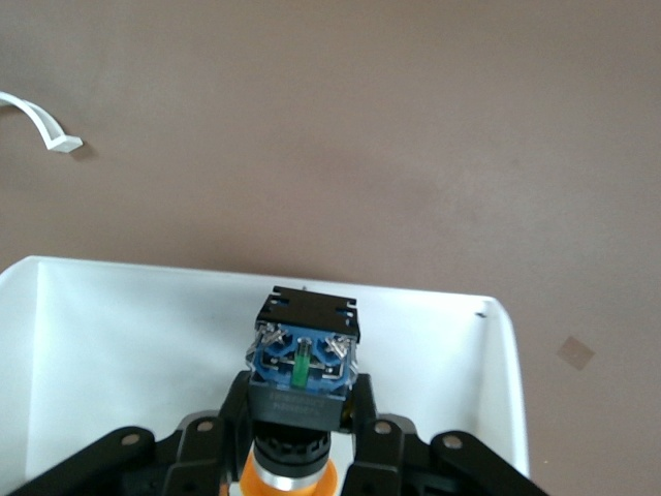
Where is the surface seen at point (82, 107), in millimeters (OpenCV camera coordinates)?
(-283, -159, 446)

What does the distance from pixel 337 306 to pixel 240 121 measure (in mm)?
331

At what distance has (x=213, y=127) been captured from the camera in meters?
0.430

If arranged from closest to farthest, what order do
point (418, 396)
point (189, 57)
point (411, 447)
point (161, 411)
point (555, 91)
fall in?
point (411, 447)
point (418, 396)
point (161, 411)
point (555, 91)
point (189, 57)

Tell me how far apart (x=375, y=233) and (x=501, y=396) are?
24.8 cm

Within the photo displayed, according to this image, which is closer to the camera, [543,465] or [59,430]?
[59,430]

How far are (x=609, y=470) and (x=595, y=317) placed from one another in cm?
15.5

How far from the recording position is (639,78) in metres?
0.383

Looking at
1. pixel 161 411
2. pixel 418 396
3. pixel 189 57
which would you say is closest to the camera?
pixel 418 396

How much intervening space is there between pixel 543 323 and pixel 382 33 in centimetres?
33.8

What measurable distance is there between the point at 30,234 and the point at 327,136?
0.361 meters

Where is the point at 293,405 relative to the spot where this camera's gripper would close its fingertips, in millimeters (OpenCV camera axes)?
(-3, -6, -27)

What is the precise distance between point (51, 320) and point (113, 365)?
0.045 meters

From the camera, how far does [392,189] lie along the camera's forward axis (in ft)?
1.352

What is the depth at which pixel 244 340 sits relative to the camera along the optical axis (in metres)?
0.230

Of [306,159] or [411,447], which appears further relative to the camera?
[306,159]

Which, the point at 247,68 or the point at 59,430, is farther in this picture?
the point at 247,68

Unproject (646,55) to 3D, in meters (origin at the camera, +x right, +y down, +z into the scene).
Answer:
(0.301, -0.187, 0.382)

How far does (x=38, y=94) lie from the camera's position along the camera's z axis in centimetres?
45.0

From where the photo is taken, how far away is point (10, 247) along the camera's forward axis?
0.460 metres

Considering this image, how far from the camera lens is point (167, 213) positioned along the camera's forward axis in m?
0.439

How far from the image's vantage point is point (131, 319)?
236 millimetres

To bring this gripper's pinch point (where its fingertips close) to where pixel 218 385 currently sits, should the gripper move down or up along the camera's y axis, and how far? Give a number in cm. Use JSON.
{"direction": "down", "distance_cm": 2.1}

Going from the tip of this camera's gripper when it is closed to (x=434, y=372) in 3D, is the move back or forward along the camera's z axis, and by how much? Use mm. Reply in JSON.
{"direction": "forward", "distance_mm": 51}

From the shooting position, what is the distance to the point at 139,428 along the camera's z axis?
4.48 inches

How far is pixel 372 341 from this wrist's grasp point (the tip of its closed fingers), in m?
0.062

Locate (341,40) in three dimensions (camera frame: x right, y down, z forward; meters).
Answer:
(0.009, -0.217, 0.413)
